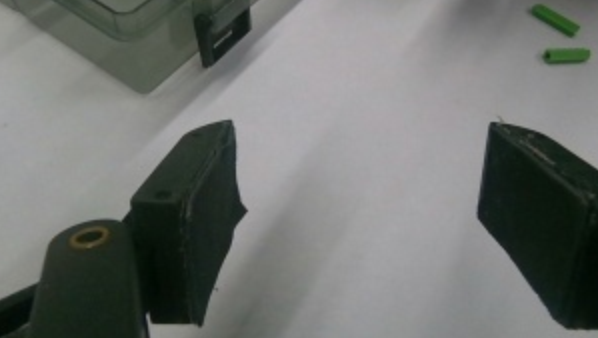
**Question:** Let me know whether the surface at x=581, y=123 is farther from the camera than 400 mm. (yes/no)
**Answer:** no

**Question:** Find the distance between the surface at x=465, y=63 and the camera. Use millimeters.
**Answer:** 195 mm

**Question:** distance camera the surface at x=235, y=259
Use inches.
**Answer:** 5.5 in

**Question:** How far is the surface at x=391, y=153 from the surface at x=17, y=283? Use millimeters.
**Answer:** 129 mm

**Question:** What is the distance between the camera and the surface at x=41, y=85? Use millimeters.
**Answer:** 159 mm

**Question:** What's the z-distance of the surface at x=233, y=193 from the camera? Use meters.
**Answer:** 0.101 m

